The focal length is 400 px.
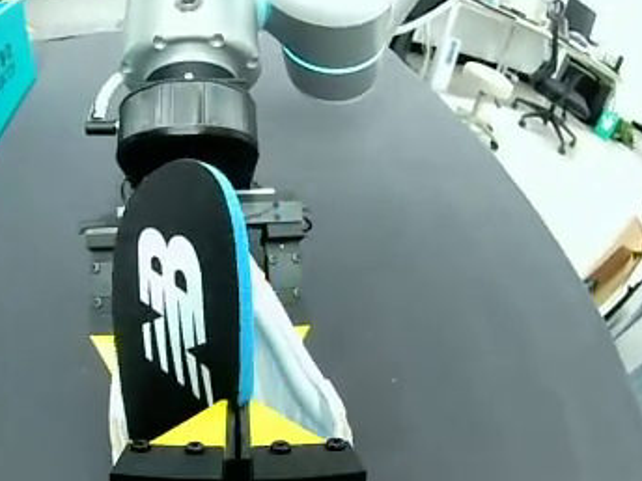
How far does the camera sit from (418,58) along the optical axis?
321.2 cm

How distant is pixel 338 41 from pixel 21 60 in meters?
0.438

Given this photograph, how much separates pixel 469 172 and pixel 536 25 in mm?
3598

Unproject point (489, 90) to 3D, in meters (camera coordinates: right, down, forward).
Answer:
(1.035, -0.871, 2.075)

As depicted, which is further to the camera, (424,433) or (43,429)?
(424,433)

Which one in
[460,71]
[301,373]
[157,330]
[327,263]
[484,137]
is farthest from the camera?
[460,71]

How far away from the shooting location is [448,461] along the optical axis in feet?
0.753

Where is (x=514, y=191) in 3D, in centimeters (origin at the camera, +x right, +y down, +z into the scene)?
(26.4, -6.6, 48.7)

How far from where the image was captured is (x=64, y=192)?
1.011 feet

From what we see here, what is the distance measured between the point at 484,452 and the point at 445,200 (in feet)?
0.886

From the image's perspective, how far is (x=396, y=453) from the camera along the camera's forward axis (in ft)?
0.744

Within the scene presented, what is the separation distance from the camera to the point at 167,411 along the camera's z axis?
120mm

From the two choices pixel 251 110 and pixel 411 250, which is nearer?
pixel 251 110

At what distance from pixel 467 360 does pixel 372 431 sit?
103mm

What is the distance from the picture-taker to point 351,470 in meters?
0.073

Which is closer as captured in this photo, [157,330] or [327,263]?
[157,330]

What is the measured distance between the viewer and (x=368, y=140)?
47.6cm

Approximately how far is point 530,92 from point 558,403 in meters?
4.274

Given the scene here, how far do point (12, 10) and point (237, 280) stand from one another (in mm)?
527

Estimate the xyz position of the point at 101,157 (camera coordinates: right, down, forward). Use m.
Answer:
(-0.221, -0.088, 0.353)

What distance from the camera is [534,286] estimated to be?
370 millimetres

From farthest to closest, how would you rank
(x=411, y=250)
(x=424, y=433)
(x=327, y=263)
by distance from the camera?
(x=411, y=250), (x=327, y=263), (x=424, y=433)

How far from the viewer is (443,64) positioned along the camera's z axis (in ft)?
8.662
